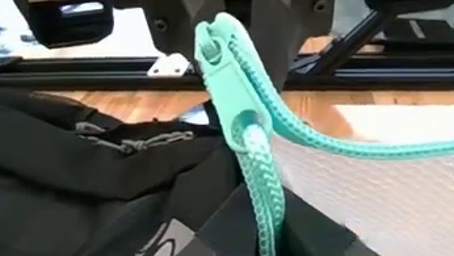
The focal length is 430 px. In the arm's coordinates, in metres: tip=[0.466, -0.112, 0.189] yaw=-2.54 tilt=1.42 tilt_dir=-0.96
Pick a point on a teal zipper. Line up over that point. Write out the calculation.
Teal zipper: pixel (251, 177)
Spot straight below the gripper: (262, 207)
Gap right in the picture ≈ -0.003 m
Gap up in the picture ≈ -0.015 m (as if seen from straight overhead; perspective puts the point's pixel above the landing spot)
Picture right, in the arm's axes = (cos(yaw), sin(yaw)) = (cos(-2.54), sin(-2.54)) = (-0.824, -0.566)
Picture up, in the arm's axes = (-sin(yaw), cos(yaw)) = (0.566, -0.824)
Move = gap right · picture right + gap up · picture up = -0.003 · (-0.824, -0.566) + (-0.015) · (0.566, -0.824) = (-0.006, 0.014) m
Target = tip + move = (0.466, -0.112) + (-0.006, 0.014) = (0.460, -0.098) m
Distance to move = √((-0.006)² + 0.014²) = 0.015 m
Already lined up (within 0.02 m)? 0.015 < 0.02, so yes
